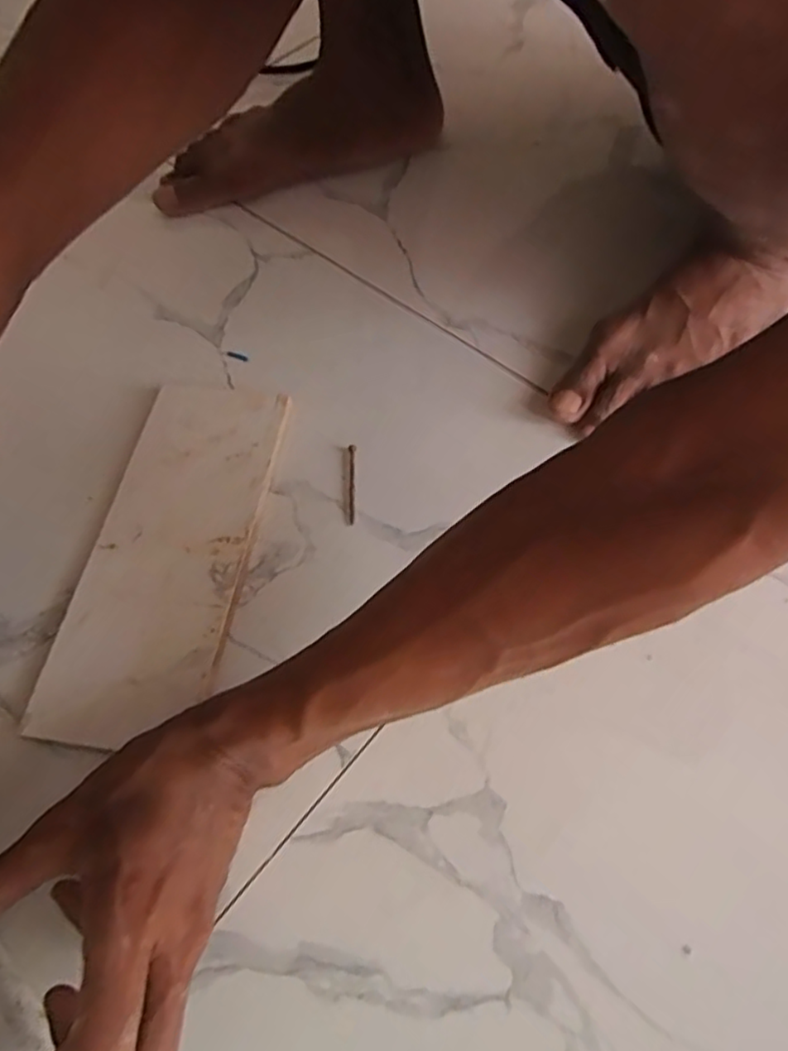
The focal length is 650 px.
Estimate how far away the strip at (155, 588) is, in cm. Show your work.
Opposite edges: (247, 392), (98, 750)
Actual size: about 22.9 cm
Size in pixels = sqrt((247 - 98)^2 + (750 - 392)^2) = 388 px
Depth = focal length * actual size / size in pixels = 650 * 22.9 / 388 = 38.4 cm
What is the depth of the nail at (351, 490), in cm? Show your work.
Opposite edges: (351, 445), (351, 525)
Actual size: about 5.0 cm
Size in pixels = 525 - 445 = 80 px
Depth = focal length * actual size / size in pixels = 650 * 5.0 / 80 = 40.6 cm
